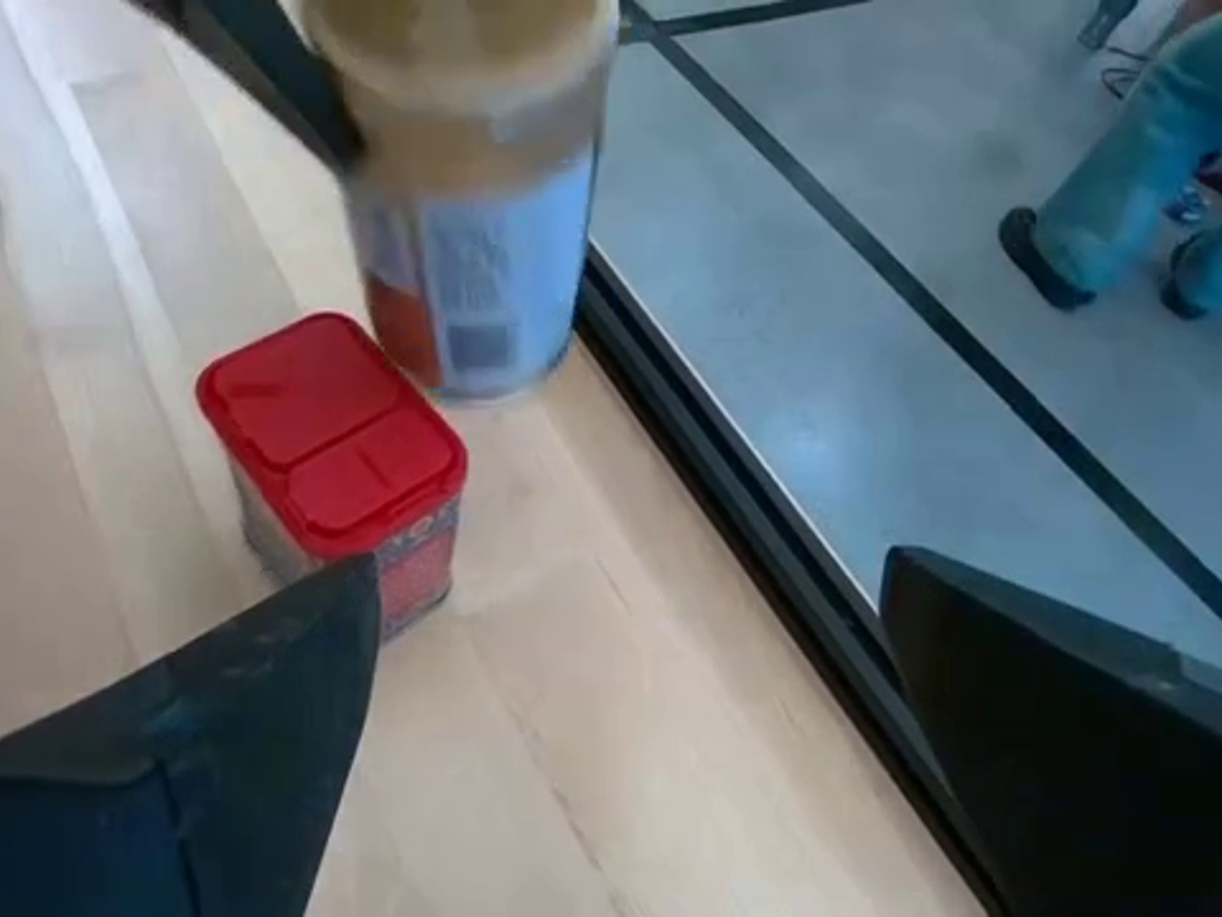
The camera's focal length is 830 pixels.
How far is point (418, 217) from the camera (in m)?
0.160
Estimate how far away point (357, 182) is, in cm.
15.9
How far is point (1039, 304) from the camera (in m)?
1.855
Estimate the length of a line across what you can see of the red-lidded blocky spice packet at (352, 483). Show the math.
True span ≈ 9.7 cm
Opposite edges: (276, 332), (419, 617)
Span in the image = √((419 − 276)² + (617 − 332)²) = 319 px
